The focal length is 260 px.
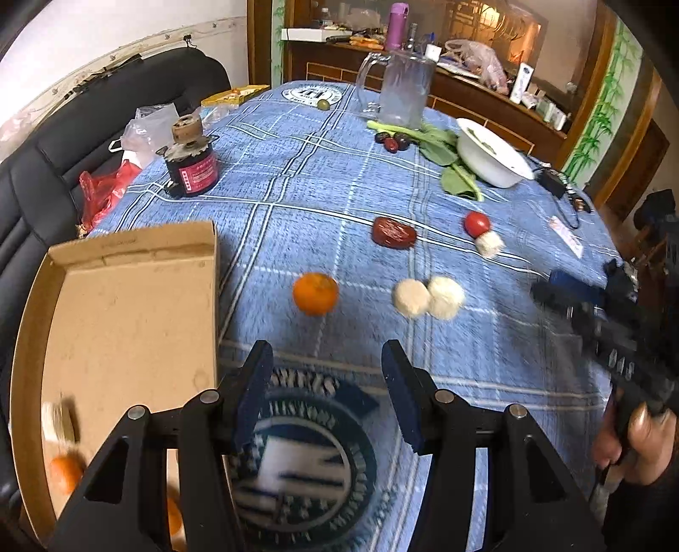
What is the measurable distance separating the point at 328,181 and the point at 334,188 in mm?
15

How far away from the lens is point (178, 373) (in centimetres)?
15.5

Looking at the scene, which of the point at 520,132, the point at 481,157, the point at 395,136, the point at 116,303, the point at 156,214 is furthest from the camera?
the point at 520,132

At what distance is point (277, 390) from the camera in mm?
164

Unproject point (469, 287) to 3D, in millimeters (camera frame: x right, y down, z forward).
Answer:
(135, 8, 222)

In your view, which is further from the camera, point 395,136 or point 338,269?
point 395,136

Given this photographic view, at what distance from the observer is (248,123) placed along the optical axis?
343 mm

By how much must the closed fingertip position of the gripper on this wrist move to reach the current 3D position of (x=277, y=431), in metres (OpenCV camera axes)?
(-0.032, 0.065, 0.017)

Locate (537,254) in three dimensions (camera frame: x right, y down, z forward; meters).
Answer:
(0.276, -0.031, 0.261)

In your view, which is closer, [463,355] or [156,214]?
[463,355]

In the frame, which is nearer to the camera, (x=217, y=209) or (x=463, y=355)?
(x=463, y=355)

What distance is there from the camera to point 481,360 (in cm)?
18.4

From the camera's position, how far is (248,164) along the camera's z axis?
0.979ft

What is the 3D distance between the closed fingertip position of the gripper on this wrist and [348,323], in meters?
0.067

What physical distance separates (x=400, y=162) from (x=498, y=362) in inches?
10.99

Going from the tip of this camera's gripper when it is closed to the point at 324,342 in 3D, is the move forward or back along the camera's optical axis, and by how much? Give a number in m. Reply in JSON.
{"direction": "forward", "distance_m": 0.056}

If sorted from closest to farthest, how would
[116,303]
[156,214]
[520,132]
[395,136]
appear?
[116,303], [156,214], [395,136], [520,132]

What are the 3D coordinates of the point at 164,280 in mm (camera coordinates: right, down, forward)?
(-139, 2, 193)

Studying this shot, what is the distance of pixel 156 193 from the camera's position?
0.252m

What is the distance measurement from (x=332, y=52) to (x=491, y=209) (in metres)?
0.960

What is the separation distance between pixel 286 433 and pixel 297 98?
1.772ft

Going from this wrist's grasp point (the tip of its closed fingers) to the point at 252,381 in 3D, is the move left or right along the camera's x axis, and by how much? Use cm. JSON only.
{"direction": "left", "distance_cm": 2.7}

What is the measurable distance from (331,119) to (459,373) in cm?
41.6

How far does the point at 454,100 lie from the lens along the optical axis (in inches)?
26.17

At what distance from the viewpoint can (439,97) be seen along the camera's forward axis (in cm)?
68.6

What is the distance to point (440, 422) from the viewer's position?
66 millimetres

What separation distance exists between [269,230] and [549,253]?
14.47 inches
